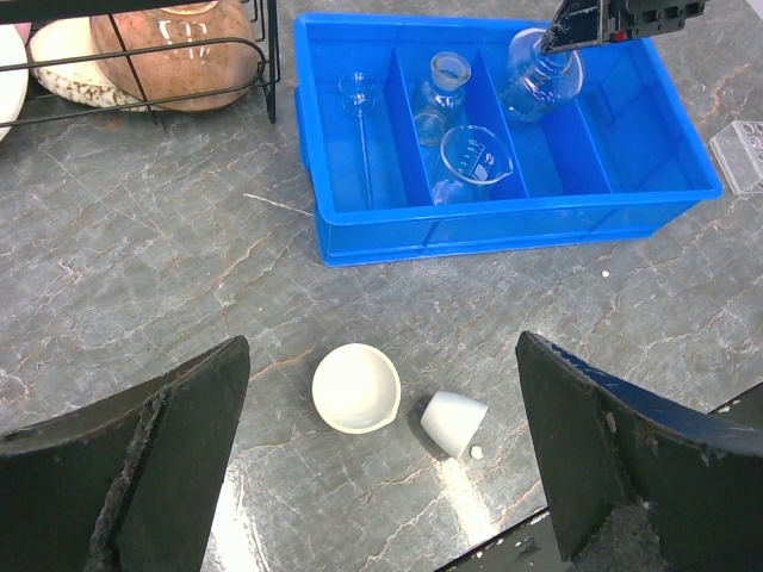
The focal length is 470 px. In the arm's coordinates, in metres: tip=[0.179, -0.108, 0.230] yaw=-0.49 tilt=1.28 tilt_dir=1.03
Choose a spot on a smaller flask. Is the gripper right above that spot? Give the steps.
Smaller flask: at (444, 101)
Spot straight below the gripper: (336, 420)
Gap right in the picture ≈ 0.080 m
Gap up in the picture ≈ 0.267 m
Picture right, in the arm's axes = (cos(yaw), sin(yaw)) = (cos(-0.49), sin(-0.49)) = (0.882, -0.471)
Picture up, in the arm's axes = (-sin(yaw), cos(yaw)) = (0.471, 0.882)
Move = gap right × picture right + gap up × picture up = 0.080 × (0.882, -0.471) + 0.267 × (0.471, 0.882) = (0.196, 0.198) m
Goal = tip + move = (0.179, -0.108) + (0.196, 0.198) = (0.375, 0.090) m
Length of the move = √(0.196² + 0.198²) = 0.279 m
Lined up (within 0.02 m)? 0.279 ≥ 0.02, so no
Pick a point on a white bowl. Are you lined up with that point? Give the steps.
White bowl: at (355, 387)
Spot straight below the gripper: (336, 420)
Gap right in the picture ≈ 0.014 m
Gap up in the picture ≈ 0.025 m
Picture right, in the arm's axes = (cos(yaw), sin(yaw)) = (cos(-0.49), sin(-0.49)) = (0.882, -0.471)
Picture up, in the arm's axes = (-sin(yaw), cos(yaw)) = (0.471, 0.882)
Move = gap right × picture right + gap up × picture up = 0.014 × (0.882, -0.471) + 0.025 × (0.471, 0.882) = (0.024, 0.015) m
Goal = tip + move = (0.179, -0.108) + (0.024, 0.015) = (0.203, -0.093) m
Length of the move = √(0.024² + 0.015²) = 0.028 m
Lined up (within 0.02 m)? 0.028 ≥ 0.02, so no
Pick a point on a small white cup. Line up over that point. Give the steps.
Small white cup: at (453, 423)
Spot straight below the gripper: (336, 420)
Gap right in the picture ≈ 0.082 m
Gap up in the picture ≈ -0.003 m
Picture right, in the arm's axes = (cos(yaw), sin(yaw)) = (cos(-0.49), sin(-0.49)) = (0.882, -0.471)
Picture up, in the arm's axes = (-sin(yaw), cos(yaw)) = (0.471, 0.882)
Move = gap right × picture right + gap up × picture up = 0.082 × (0.882, -0.471) + (-0.003) × (0.471, 0.882) = (0.071, -0.041) m
Goal = tip + move = (0.179, -0.108) + (0.071, -0.041) = (0.250, -0.149) m
Length of the move = √(0.071² + (-0.041)²) = 0.082 m
Lined up already (within 0.02 m)? 0.082 ≥ 0.02, so no
